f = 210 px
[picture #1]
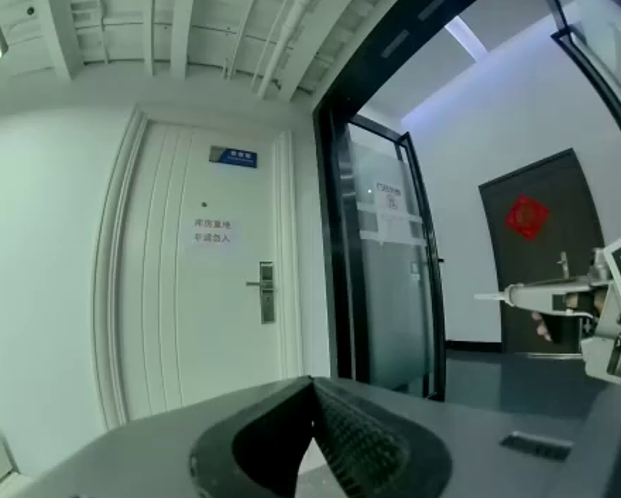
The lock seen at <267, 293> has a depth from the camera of 1.14 m.
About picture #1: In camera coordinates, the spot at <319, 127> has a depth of 1.62 m.
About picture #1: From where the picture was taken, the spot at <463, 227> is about 3.71 m away.
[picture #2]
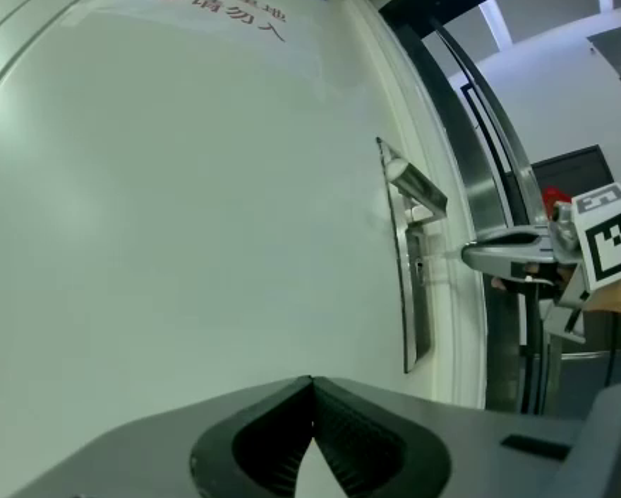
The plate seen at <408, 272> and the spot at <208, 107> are 0.28 m apart.
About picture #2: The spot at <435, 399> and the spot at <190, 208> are 0.40 m apart.
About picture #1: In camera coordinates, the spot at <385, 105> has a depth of 4.49 m.
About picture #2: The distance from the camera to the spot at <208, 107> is 0.16 m.
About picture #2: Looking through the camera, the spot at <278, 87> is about 0.21 m away.
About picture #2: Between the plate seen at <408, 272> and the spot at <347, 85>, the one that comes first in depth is the plate seen at <408, 272>.
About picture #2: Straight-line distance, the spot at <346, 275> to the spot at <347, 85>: 0.32 m.
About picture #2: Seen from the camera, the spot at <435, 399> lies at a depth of 0.26 m.
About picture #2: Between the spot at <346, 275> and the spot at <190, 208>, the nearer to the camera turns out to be the spot at <190, 208>.
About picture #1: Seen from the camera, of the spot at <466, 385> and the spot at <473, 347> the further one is the spot at <473, 347>.
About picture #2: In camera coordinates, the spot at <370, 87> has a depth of 0.37 m.
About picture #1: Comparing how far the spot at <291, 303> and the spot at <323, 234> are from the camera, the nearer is the spot at <291, 303>.
